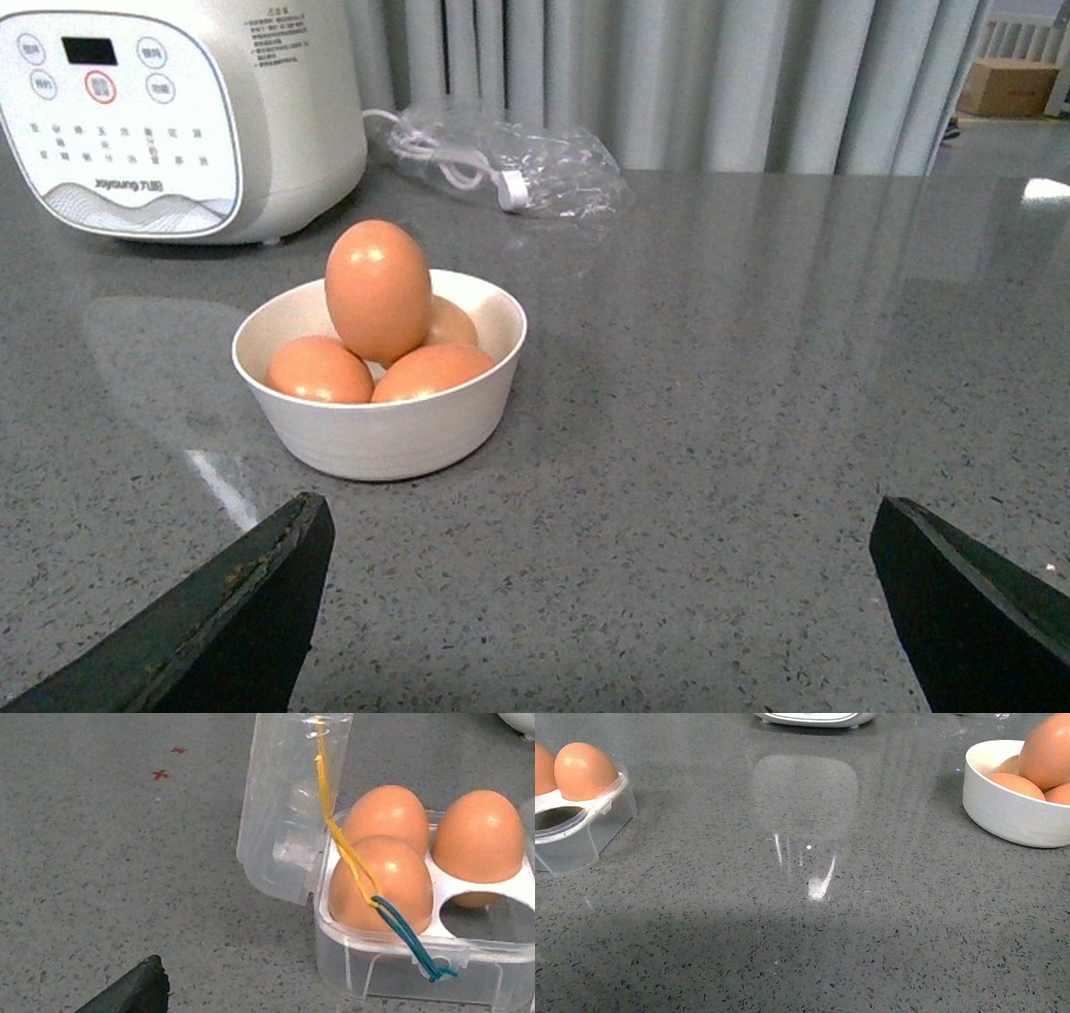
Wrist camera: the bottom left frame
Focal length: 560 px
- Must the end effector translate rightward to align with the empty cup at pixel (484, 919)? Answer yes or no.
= Yes.
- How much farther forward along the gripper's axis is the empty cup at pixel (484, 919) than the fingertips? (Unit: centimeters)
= 13.7
